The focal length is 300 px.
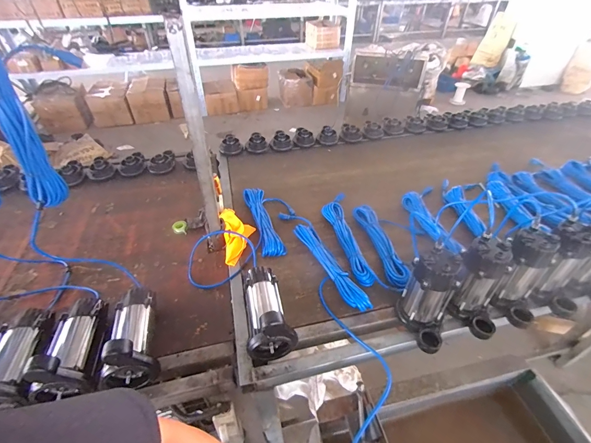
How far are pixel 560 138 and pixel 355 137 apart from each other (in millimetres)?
1094

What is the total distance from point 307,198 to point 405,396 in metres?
0.745

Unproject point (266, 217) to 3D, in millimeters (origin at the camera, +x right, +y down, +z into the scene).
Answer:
(-105, -14, 1072)

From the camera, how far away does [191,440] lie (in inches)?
14.76

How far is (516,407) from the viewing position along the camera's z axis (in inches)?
31.70

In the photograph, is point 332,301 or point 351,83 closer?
point 332,301

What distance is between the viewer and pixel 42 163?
2.208 ft

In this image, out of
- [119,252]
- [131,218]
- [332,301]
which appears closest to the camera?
[332,301]

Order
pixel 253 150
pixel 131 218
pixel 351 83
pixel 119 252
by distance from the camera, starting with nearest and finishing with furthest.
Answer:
1. pixel 119 252
2. pixel 131 218
3. pixel 253 150
4. pixel 351 83

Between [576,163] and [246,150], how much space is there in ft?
4.932

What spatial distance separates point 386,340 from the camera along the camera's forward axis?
760 millimetres

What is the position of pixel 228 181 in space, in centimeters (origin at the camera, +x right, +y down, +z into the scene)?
(-29.0, -17.6, 129.2)

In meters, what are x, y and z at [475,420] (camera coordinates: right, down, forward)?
(0.516, 0.572, 0.859)

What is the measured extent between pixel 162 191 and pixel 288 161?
585 millimetres

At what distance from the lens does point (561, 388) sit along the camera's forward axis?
1.333 m

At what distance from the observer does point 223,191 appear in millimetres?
1244

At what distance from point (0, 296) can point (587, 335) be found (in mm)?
2207

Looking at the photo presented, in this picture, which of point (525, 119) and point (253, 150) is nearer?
point (253, 150)

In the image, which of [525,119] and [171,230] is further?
[525,119]

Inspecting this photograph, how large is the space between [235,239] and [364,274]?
1.415ft

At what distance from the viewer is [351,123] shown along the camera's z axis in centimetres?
265.2

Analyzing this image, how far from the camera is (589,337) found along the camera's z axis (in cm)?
130.7

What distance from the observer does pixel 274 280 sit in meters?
0.812
